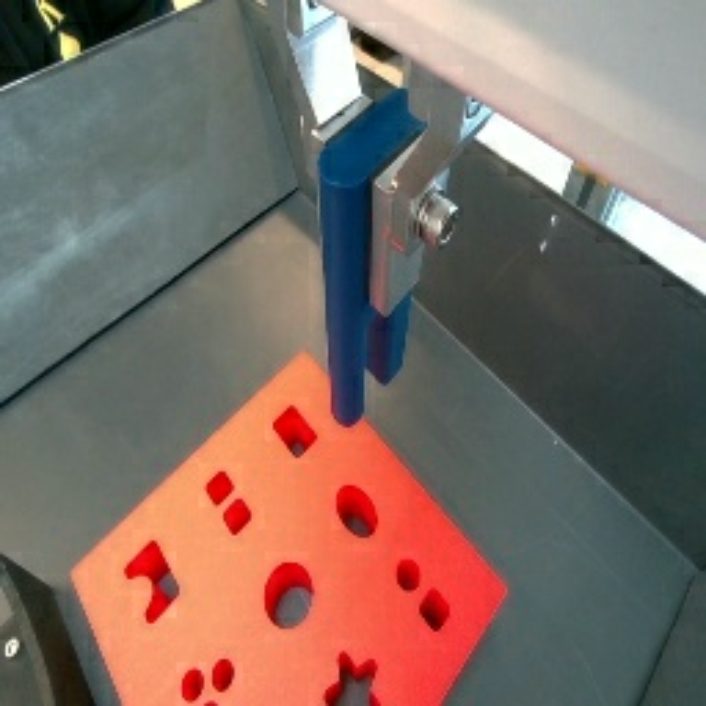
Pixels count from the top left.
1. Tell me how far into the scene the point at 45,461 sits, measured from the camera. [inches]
Somewhere near 16.2 in.
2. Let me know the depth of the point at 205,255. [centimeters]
Somewhere near 54.0 cm.
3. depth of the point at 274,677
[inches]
Roughly 11.2 in.
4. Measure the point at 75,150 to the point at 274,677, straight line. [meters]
Around 0.440 m.
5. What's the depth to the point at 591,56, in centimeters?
It's 6.2 cm away.
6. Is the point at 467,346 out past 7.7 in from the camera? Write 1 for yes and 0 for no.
1
